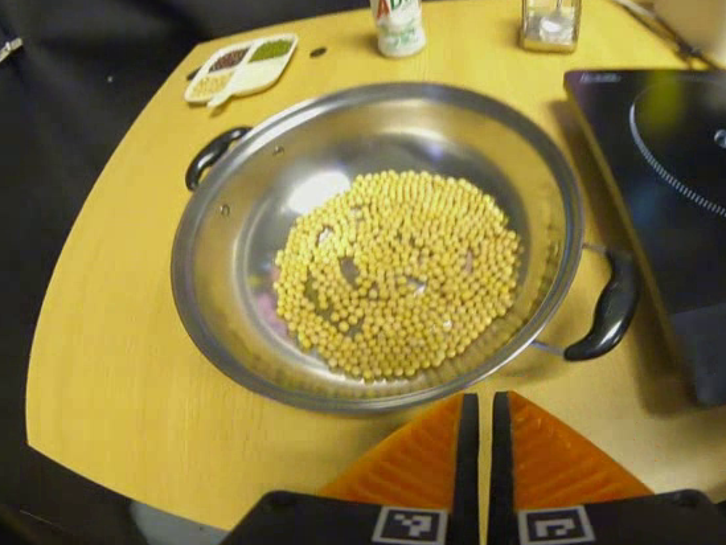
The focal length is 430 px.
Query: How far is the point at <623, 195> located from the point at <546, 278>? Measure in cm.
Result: About 9.7cm, straight-line.
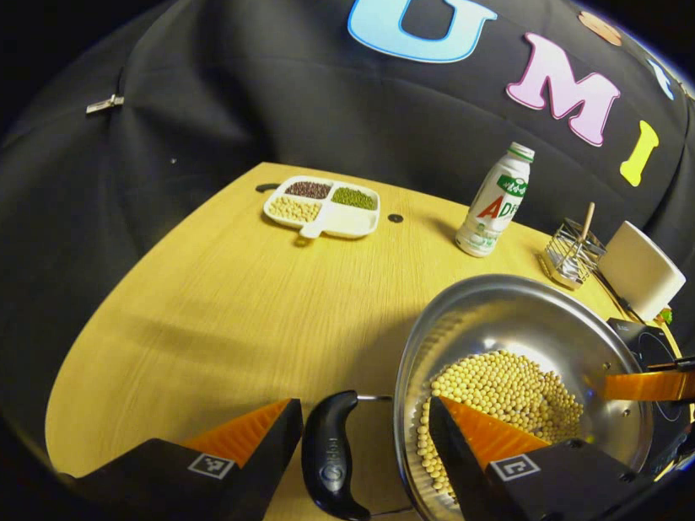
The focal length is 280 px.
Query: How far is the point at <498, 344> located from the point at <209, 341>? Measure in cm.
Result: About 26.3cm, straight-line.
